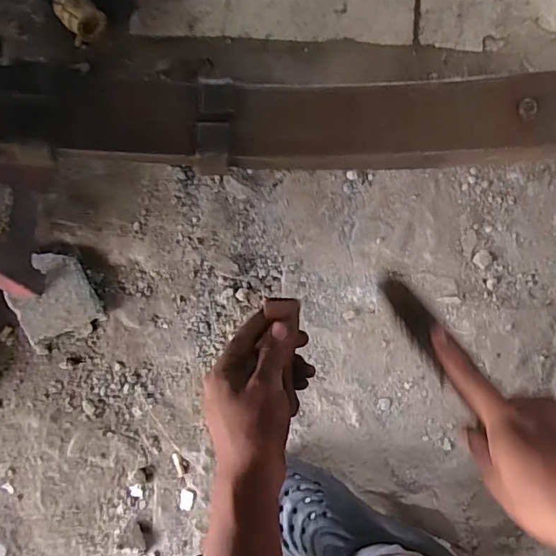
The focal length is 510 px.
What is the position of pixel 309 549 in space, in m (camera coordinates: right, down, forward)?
(0.034, 0.293, 0.546)

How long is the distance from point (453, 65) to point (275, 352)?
1.578 ft

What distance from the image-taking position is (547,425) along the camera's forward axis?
0.325 meters

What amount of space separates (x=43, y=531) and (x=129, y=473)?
132mm

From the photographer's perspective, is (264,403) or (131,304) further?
(131,304)

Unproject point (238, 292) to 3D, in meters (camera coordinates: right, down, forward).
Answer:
(-0.050, 0.018, 0.653)

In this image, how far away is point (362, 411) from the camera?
61.7cm

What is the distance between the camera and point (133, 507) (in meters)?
0.656

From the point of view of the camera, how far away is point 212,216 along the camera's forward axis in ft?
2.183

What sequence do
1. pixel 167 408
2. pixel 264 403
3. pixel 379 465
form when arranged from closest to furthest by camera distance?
1. pixel 264 403
2. pixel 379 465
3. pixel 167 408

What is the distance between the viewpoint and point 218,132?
40.5 cm

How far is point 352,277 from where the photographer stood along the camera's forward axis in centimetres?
64.0

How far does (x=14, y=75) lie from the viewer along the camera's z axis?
386 mm

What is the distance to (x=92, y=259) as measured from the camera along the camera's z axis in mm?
700

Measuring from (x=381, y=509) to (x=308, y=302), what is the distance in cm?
26.1

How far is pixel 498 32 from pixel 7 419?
829 mm

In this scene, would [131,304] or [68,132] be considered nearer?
[68,132]

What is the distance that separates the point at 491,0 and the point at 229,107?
0.470 m

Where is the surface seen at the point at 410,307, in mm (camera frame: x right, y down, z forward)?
(119, 27, 450)

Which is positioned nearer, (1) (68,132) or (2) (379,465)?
(1) (68,132)

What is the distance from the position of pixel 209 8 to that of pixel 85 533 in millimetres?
714

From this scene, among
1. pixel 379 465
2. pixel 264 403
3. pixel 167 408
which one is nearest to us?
pixel 264 403

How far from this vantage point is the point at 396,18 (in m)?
0.680
